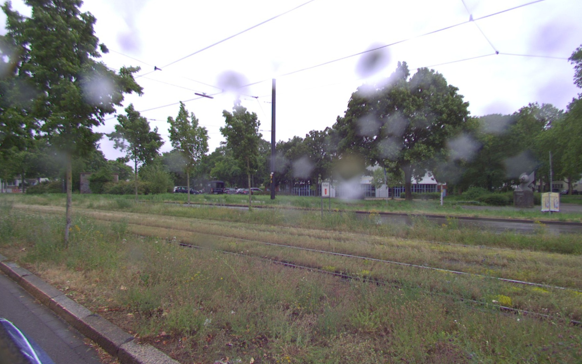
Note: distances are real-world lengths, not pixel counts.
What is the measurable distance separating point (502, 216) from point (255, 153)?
12168 mm

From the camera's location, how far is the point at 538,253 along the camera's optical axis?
724 centimetres

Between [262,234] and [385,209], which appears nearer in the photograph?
[262,234]

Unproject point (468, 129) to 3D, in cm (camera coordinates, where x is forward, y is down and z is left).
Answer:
(2798, -430, -1507)

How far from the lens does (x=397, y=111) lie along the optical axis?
2699 cm

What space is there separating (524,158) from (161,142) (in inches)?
1837

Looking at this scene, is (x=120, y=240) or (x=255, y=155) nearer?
(x=120, y=240)

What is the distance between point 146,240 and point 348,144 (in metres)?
27.6

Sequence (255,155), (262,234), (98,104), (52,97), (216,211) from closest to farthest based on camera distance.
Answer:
(52,97) < (98,104) < (262,234) < (216,211) < (255,155)

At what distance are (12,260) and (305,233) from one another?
23.5ft

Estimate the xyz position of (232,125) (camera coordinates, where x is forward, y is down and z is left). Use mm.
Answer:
(17562, -2921, 3087)

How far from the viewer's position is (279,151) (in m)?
53.5

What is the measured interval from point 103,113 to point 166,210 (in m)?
12.7

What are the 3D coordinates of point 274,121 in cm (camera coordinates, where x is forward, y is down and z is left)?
(3096, -550, 154)

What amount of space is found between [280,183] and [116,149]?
36.7 meters

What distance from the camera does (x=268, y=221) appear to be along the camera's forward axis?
14380mm

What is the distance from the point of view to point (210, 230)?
36.1 ft

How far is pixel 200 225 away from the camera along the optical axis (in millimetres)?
12259

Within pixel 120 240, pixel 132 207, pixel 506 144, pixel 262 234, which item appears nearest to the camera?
pixel 120 240

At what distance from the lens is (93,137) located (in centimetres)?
760

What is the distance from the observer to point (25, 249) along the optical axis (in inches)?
284

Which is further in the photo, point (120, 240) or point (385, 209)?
point (385, 209)

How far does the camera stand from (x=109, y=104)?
7943 millimetres
